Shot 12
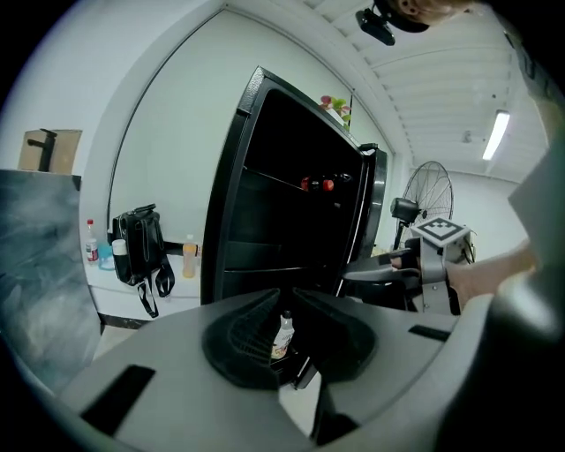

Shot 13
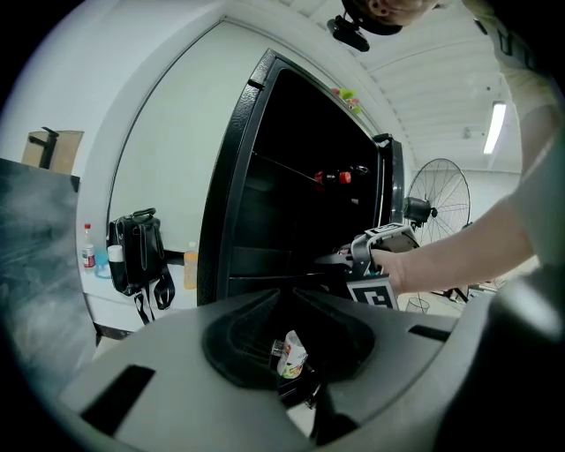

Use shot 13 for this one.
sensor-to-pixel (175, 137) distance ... 54.3 centimetres
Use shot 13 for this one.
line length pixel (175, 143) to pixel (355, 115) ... 85.9 centimetres
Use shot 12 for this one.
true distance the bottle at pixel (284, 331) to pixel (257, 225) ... 40.5 centimetres
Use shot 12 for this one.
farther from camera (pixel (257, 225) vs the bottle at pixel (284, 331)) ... pixel (257, 225)
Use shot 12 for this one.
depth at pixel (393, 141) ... 192.3 centimetres
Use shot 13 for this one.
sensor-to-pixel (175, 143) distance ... 55.1 centimetres
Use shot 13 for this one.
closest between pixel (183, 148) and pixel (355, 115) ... pixel (355, 115)
